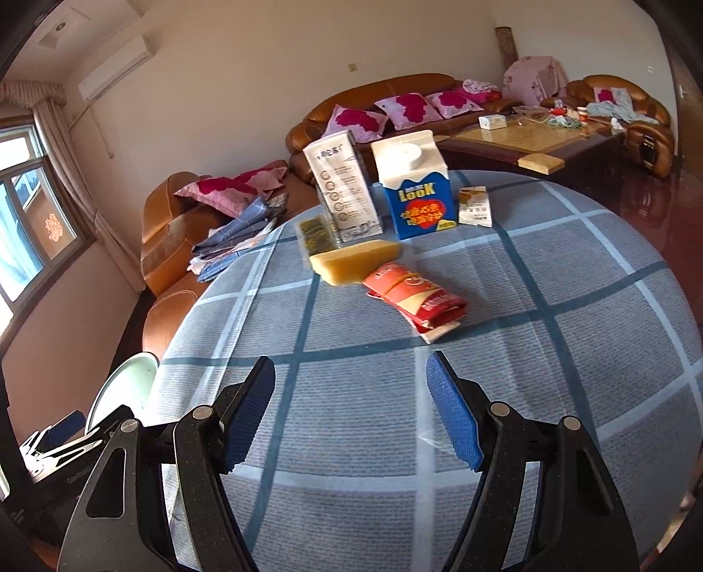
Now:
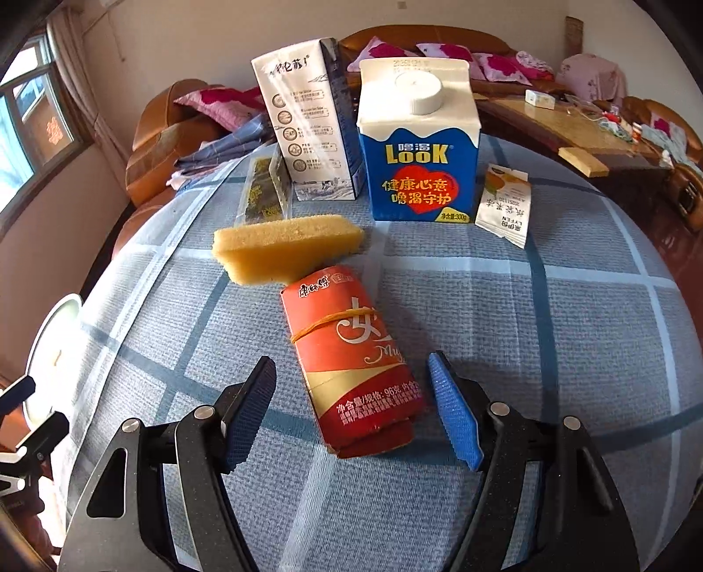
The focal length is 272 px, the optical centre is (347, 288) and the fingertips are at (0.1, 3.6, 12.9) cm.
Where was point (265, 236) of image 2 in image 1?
[348, 251]
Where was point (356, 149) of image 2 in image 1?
[378, 199]
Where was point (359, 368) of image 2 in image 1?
[425, 291]
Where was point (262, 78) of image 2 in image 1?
[313, 161]
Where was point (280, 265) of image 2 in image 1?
[357, 270]
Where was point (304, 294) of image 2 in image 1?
[379, 276]
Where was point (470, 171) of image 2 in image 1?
[448, 194]
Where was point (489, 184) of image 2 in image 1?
[462, 199]
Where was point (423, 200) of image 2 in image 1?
[426, 219]
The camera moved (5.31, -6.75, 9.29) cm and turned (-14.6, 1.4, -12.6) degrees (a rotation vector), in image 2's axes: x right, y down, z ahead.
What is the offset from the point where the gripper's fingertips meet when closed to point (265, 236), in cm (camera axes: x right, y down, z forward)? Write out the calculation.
Same point in image 1: (348, 251)
Lens distortion: small
Without the rotation = (348, 251) rotated by (14.6, -1.4, 12.6) degrees = (358, 177)
Disparity in x = 358 - 265 = 93 px
Pixels from centre = 358 - 347 = 11 px
Depth = (focal length * move right - pixels from centre * move ahead) / disparity = (272 * 5.31 - 11 * 9.29) / 93 = (1444.32 - 102.19) / 93 = 1342.13 / 93 = 14.4 cm
Right of the camera ~ -4.5 cm
Down from the camera ~ -2.9 cm
From the fingertips = (right, down, depth) - fingertips = (-4.5, -2.9, 14.4) - (0.1, 3.6, 12.9) = (-4.6, -6.5, 1.5) cm
Between the fingers? no
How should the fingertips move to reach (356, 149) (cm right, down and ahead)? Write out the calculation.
Same point in image 1: (378, 199)
Lens distortion: too large to triangulate
Estimated depth ~ 18.6 cm
Right of the camera ~ 0.7 cm
Down from the camera ~ -10.5 cm
From the fingertips = (right, down, depth) - fingertips = (0.7, -10.5, 18.6) - (0.1, 3.6, 12.9) = (0.6, -14.1, 5.7) cm
Between the fingers? no
